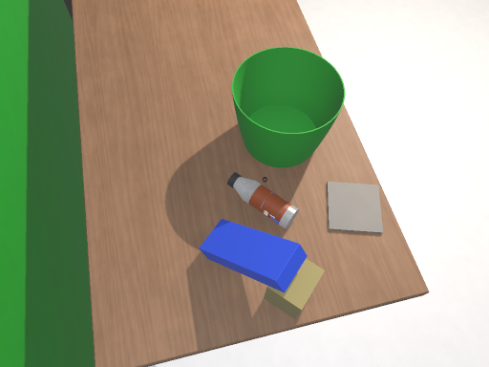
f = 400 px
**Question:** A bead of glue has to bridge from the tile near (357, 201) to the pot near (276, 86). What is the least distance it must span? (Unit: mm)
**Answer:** 63 mm

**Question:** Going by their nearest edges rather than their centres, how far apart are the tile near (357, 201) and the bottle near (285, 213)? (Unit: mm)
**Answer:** 62 mm

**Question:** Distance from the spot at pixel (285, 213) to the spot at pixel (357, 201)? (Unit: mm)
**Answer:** 162 mm

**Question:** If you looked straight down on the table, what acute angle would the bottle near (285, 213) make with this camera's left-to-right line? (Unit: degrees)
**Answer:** 37 degrees

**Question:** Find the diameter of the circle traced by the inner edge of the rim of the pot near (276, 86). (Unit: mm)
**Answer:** 203 mm

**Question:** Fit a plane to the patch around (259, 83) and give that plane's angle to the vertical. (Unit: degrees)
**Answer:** 9 degrees

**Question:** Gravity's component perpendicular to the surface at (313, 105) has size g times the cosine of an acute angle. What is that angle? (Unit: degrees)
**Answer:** 80 degrees

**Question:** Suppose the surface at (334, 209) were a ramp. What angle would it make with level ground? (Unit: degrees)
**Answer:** 0 degrees

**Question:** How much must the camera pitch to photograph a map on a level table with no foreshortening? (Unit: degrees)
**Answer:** 28 degrees

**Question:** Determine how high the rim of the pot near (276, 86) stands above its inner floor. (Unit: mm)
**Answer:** 147 mm

